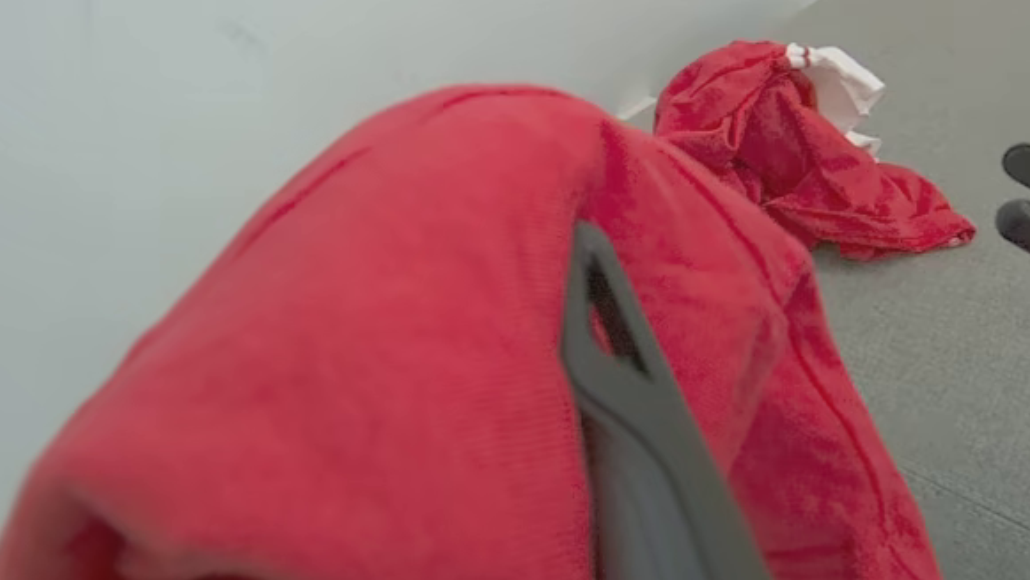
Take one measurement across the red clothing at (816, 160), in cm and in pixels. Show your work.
Actual size ≈ 18.3 cm
Edge pixels: (688, 67), (937, 247)
Size in the image = √((937 − 688)² + (247 − 67)²) = 307 px
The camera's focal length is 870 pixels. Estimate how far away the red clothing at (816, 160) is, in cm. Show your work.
Depth = focal length × actual size ÷ size in the image = 870 × 18.3 ÷ 307 = 51.9 cm
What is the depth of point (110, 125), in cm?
59.7
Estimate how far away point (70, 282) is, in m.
0.607
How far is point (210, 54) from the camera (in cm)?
64.1
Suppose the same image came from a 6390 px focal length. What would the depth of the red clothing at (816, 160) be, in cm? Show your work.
Depth = focal length × actual size ÷ size in the image = 6390 × 18.3 ÷ 307 = 380.9 cm
